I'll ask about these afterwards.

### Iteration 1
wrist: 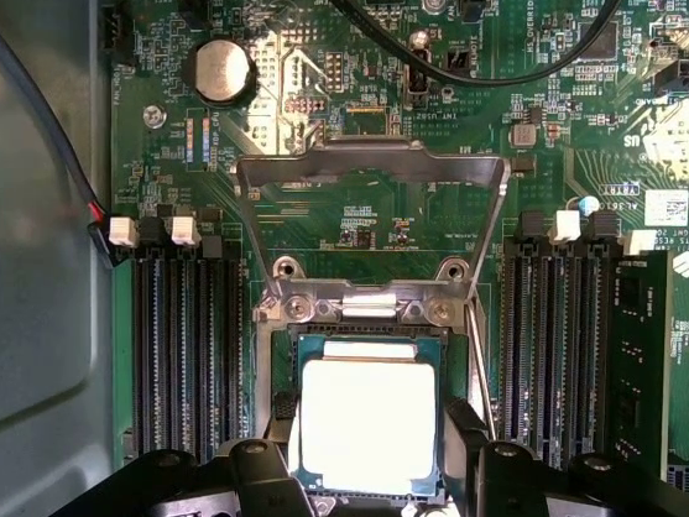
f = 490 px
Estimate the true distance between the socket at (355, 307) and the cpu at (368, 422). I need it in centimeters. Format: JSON {"answer_cm": 3.6}
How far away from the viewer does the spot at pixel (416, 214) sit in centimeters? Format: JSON {"answer_cm": 16.4}
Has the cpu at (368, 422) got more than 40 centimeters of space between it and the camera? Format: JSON {"answer": false}

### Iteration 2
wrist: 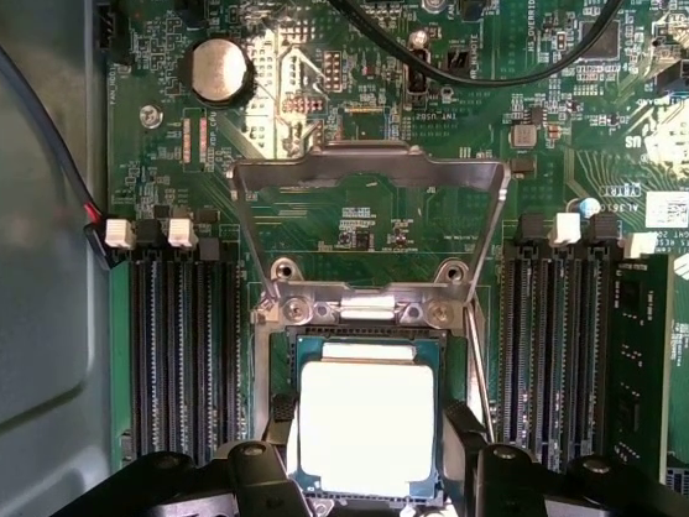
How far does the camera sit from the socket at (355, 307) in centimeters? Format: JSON {"answer_cm": 15.7}

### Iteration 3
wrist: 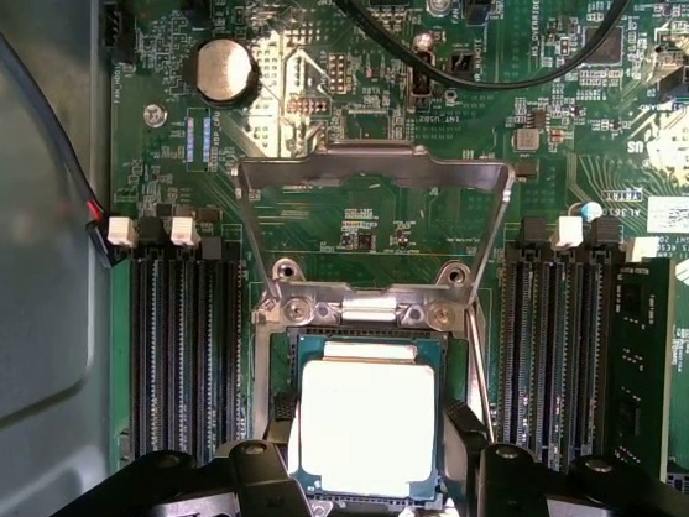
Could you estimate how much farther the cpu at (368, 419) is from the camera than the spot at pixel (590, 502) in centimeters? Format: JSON {"answer_cm": 6.8}
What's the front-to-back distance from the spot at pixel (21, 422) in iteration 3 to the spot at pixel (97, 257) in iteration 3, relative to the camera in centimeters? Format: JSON {"answer_cm": 3.3}
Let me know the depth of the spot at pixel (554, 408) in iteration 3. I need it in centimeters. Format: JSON {"answer_cm": 15.8}
